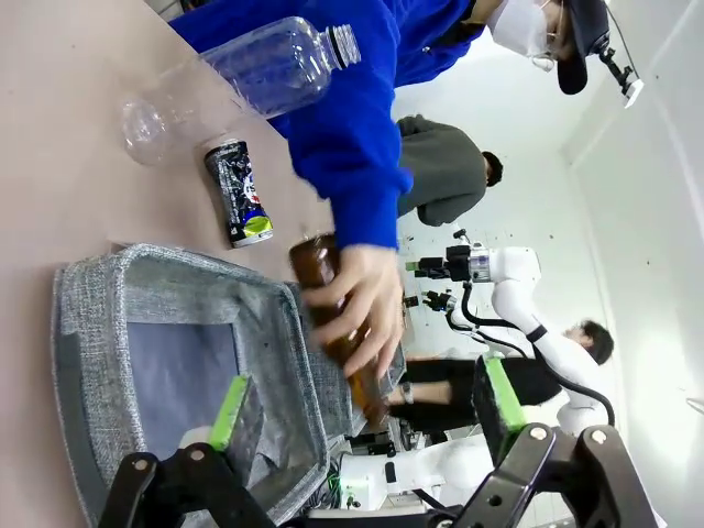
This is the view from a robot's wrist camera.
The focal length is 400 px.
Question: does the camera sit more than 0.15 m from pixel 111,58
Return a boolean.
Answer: True

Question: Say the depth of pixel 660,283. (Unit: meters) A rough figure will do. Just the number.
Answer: 2.3

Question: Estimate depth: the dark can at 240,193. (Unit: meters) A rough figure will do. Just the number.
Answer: 0.5

